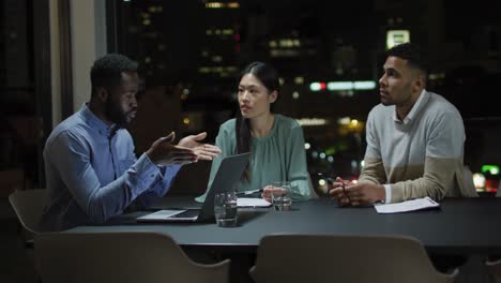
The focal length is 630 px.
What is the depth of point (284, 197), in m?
2.674
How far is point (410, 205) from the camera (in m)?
2.508
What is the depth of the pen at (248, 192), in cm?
301.2
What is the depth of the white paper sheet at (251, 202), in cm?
279.3
